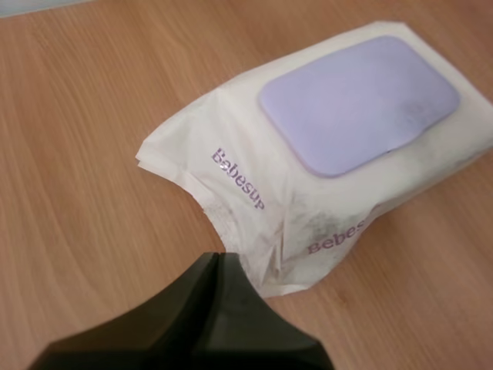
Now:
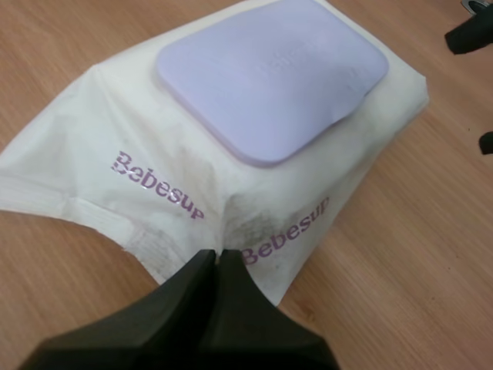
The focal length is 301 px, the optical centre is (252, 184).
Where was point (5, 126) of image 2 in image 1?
[150, 121]
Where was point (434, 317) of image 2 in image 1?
[461, 335]
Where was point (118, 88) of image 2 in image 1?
[229, 117]
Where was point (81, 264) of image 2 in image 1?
[187, 227]
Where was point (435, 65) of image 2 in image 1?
out of view
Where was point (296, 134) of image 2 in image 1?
[351, 166]
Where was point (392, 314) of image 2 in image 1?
[419, 321]
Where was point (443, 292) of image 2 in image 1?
[478, 317]
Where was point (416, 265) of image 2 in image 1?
[456, 287]
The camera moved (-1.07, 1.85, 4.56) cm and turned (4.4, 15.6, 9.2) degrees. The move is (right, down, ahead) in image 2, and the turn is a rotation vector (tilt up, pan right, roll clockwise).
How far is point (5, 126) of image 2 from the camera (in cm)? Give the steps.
Match in image 1: (150, 121)
Lens distortion: small
With the camera's turn undone = (150, 121) rotated by (-4.4, -15.6, -9.2) degrees = (40, 164)
Shift in y = 164 − 126 = 38 px
Pixels from centre = 164 − 184 = -20 px
Depth = (focal length × move down − pixels from centre × move ahead) / shift = (301 × 1.85 − (-20) × 4.56) / 38 = (556.85 − (-91.2)) / 38 = 648.05 / 38 = 17.1 cm
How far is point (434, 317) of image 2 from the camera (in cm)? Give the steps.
Match in image 1: (461, 335)
Lens distortion: small
With the camera's turn undone = (461, 335) rotated by (-4.4, -15.6, -9.2) degrees = (381, 315)
Shift in x = 381 − 434 = -53 px
Pixels from centre = 381 − 252 = 129 px
Depth = (focal length × move right − pixels from centre × move ahead) / shift = (301 × (-1.07) − 129 × 4.56) / (-53) = (-322.07 − 588.24) / (-53) = -910.31 / (-53) = 17.2 cm
